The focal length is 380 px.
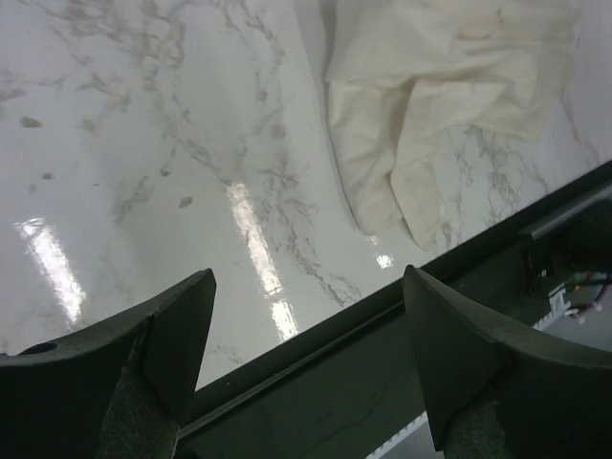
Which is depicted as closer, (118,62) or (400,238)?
(118,62)

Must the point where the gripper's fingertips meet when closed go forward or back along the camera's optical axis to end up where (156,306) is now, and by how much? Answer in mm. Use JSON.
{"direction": "back", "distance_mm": 46}

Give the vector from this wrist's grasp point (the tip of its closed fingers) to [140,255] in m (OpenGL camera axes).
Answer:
(-0.120, 0.001, -0.115)

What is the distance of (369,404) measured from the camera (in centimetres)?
36.0

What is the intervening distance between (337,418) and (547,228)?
35.1 cm

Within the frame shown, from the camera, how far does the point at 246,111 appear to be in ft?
0.960

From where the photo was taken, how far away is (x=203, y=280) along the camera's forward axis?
0.132 metres

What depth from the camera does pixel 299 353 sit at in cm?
32.8

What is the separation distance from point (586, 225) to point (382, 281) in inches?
12.20

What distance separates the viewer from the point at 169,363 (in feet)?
0.336

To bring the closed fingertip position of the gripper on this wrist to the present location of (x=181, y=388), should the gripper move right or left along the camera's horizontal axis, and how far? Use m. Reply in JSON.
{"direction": "left", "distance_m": 0.037}

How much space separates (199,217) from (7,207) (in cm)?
11.6

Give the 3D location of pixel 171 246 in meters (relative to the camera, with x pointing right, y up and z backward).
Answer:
(-0.102, -0.011, -0.274)

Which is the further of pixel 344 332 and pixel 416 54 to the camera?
pixel 344 332

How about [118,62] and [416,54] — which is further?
[416,54]

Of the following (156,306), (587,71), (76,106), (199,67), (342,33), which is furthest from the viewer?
(587,71)

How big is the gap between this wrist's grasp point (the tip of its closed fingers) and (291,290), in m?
0.174

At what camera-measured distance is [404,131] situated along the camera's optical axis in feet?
1.138

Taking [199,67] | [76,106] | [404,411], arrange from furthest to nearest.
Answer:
[404,411], [199,67], [76,106]

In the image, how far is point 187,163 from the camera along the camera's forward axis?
0.275 metres

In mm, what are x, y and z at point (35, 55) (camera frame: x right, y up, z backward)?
(-171, 109, -230)

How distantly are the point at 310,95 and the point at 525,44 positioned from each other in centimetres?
20.6

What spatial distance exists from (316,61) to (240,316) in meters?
0.222

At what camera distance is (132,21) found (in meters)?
0.253

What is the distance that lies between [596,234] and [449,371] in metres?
0.476

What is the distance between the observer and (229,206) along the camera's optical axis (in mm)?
291

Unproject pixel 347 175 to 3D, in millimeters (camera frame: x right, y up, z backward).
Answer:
(33, 50, -338)
